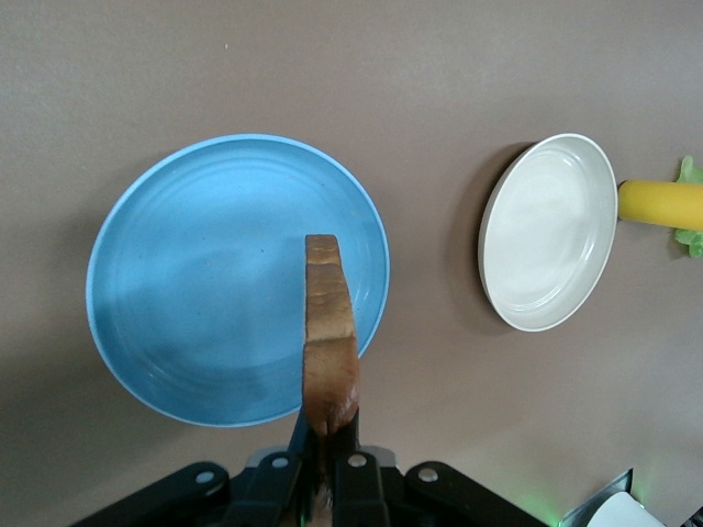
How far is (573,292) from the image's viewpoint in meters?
0.468

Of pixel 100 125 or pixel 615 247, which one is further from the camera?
pixel 615 247

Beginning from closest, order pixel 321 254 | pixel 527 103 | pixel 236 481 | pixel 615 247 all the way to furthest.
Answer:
pixel 236 481
pixel 321 254
pixel 527 103
pixel 615 247

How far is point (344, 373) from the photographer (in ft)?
0.436

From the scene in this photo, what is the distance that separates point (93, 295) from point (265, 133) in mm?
145

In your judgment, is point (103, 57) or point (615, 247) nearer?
point (103, 57)

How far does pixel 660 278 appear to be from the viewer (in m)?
0.595

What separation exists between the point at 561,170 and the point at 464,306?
0.172 metres

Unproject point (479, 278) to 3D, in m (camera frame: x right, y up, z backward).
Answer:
(0.122, -0.010, -0.417)

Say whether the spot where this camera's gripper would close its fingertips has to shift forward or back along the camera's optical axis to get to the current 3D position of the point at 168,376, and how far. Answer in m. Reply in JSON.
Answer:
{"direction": "forward", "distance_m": 0.117}

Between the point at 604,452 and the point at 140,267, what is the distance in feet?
2.283

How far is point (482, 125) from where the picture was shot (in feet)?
1.225

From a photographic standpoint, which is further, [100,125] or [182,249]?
[182,249]

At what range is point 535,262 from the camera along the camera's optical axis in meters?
0.445

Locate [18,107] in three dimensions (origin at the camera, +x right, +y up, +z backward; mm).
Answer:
(-176, 84, -220)

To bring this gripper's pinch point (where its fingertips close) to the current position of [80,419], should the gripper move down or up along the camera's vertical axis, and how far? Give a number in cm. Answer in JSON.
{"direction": "down", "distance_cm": 3.5}

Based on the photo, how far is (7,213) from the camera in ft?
0.749

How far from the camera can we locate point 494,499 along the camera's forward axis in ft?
0.328

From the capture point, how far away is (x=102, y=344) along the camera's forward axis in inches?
9.60

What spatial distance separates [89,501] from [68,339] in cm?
11.8

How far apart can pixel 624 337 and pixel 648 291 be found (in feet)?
0.241

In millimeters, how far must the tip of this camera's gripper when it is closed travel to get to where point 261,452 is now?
186

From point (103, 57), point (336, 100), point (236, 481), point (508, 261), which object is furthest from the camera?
point (508, 261)

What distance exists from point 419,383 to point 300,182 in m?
0.228

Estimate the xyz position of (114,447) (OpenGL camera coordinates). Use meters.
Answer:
(-0.162, -0.121, -0.285)

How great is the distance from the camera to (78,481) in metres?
0.279

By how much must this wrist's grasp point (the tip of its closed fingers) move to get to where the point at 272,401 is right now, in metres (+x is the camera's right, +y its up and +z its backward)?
(-0.050, -0.037, -0.151)
